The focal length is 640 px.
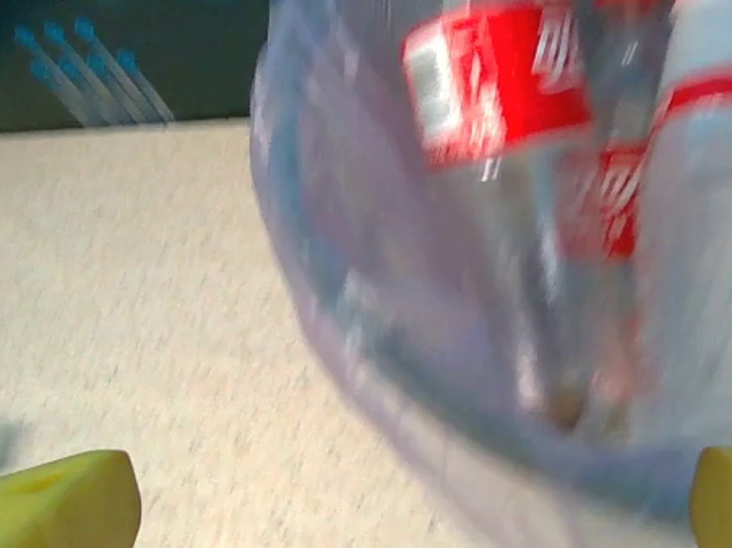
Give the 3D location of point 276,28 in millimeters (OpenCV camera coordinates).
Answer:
(-30, -82, 209)

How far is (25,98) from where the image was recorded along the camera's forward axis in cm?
69.6

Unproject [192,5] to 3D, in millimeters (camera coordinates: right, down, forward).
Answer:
(-145, -226, 530)

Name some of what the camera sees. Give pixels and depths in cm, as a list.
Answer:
- blurred bin wall (417, 338): 14.1 cm

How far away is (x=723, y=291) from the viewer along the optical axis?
0.18 m

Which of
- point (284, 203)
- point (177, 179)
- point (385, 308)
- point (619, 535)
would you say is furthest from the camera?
point (177, 179)

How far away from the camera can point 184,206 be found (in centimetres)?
60.5

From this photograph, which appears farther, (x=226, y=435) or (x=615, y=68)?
(x=226, y=435)

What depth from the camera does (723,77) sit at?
0.20 meters

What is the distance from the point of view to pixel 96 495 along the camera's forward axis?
0.281 ft

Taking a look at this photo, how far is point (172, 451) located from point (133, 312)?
0.14m

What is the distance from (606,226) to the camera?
0.776 feet

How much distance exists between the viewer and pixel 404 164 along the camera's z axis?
0.22 metres

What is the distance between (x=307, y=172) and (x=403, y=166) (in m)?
0.05

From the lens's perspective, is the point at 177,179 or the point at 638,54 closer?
the point at 638,54

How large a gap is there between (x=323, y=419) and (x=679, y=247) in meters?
0.31

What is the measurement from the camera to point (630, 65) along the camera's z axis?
0.886ft

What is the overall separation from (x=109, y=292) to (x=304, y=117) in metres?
0.45
